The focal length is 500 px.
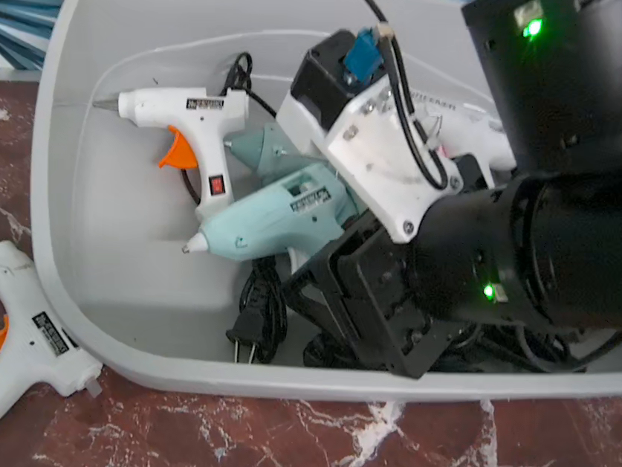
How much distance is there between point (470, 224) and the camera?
9.09 inches

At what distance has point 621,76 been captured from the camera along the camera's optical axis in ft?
0.570

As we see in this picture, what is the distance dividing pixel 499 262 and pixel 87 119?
1.004 feet

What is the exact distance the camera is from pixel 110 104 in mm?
388

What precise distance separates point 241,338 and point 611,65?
0.226 m

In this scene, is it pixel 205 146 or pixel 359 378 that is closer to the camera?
pixel 359 378

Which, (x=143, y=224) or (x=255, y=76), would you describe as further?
(x=255, y=76)

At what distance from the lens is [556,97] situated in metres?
0.183

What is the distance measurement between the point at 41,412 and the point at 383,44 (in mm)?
261

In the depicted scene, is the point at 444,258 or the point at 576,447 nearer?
the point at 444,258

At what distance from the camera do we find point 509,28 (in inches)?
7.13

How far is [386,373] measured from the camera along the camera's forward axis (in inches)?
10.33

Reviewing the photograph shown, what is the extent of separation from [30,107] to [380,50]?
29.5 centimetres

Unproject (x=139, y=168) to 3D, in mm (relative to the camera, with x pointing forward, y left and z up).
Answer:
(374, 135, 48)

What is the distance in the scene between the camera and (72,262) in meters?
0.300

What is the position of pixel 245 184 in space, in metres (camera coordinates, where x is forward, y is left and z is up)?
(0.398, 0.055, 0.036)

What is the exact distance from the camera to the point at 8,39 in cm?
39.3
